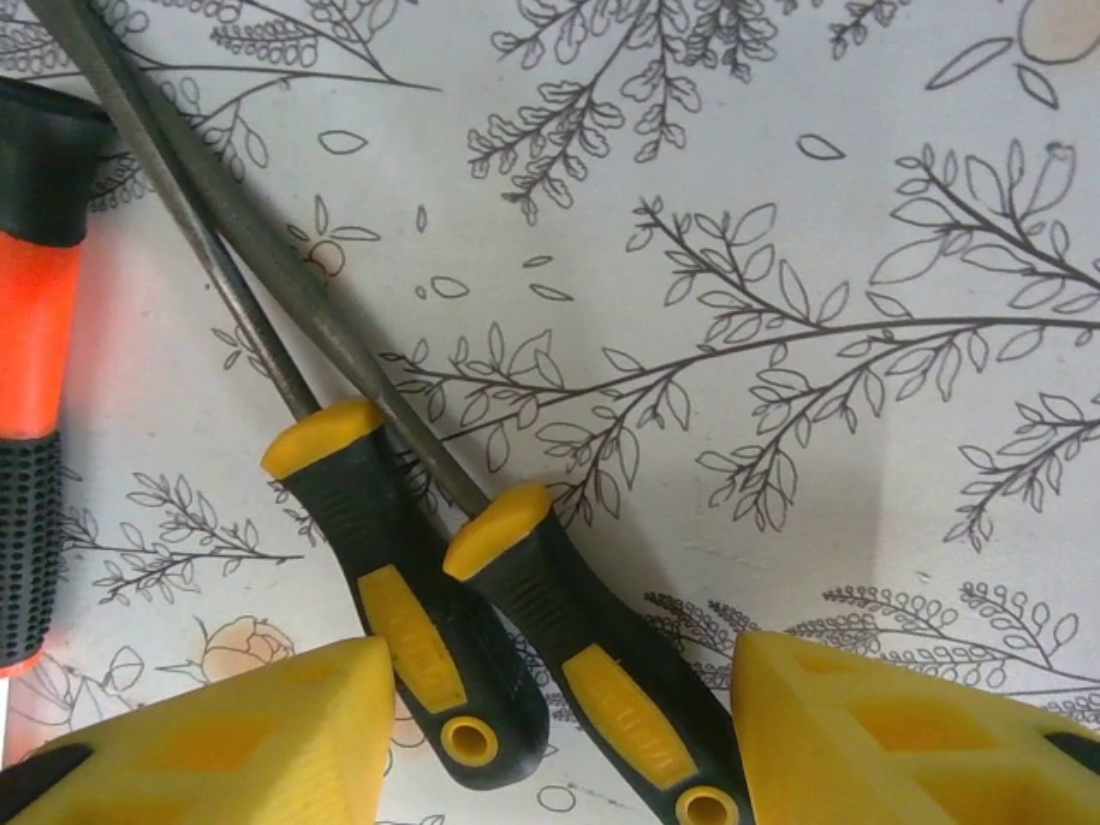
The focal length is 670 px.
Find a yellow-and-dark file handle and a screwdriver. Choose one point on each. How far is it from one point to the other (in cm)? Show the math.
Yellow-and-dark file handle: at (471, 695), depth ~ 9.5 cm
Screwdriver: at (55, 133), depth ~ 8.4 cm
Offset in the image plane ~ 9.1 cm
Depth offset = 9.5 - 8.4 = 1.1 cm
Distance = sqrt(offset in the image plane**2 + depth offset**2) = sqrt(9.1**2 + 1.1**2) = 9.2 cm
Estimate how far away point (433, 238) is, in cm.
9.0
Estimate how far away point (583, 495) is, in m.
0.097
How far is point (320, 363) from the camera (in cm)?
9.7
